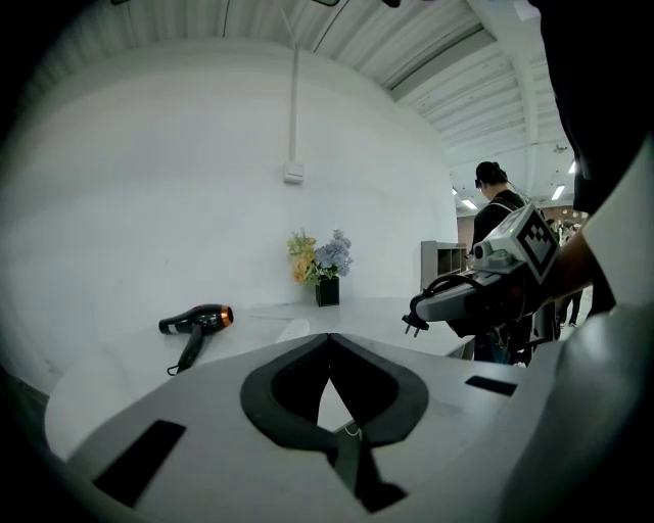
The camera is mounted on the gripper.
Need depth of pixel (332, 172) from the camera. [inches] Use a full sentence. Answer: Along the camera's viewing axis, pixel (332, 172) is 30 inches out.
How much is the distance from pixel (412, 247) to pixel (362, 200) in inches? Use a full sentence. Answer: The distance from pixel (412, 247) to pixel (362, 200) is 22 inches.
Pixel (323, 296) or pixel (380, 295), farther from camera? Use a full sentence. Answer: When pixel (323, 296) and pixel (380, 295) are compared by camera distance, the farther is pixel (380, 295).
